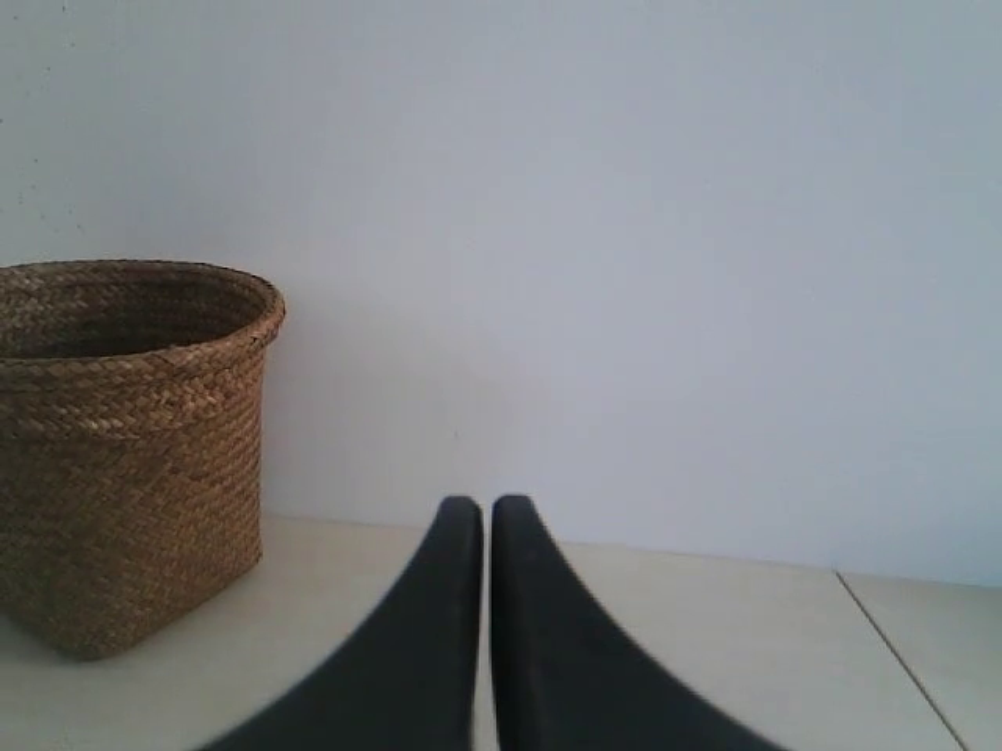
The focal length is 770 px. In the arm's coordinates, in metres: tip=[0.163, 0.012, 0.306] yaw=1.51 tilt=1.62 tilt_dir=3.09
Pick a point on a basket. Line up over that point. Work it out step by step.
Basket: pixel (126, 446)
Spot straight below the gripper: below the image
Error right in the image ≈ -0.218 m
Error up in the image ≈ 0.344 m
Image right, in the arm's axes = (cos(yaw), sin(yaw)) = (cos(1.51), sin(1.51)) = (0.061, 0.998)
Image up, in the arm's axes = (-sin(yaw), cos(yaw)) = (-0.998, 0.061)
Move = error right × image right + error up × image up = -0.218 × (0.061, 0.998) + 0.344 × (-0.998, 0.061) = (-0.357, -0.197) m
New position = tip + move = (0.163, 0.012) + (-0.357, -0.197) = (-0.194, -0.185) m
Distance to move = √((-0.357)² + (-0.197)²) = 0.408 m
Lined up before the move (within 0.02 m)? 0.408 ≥ 0.02, so no
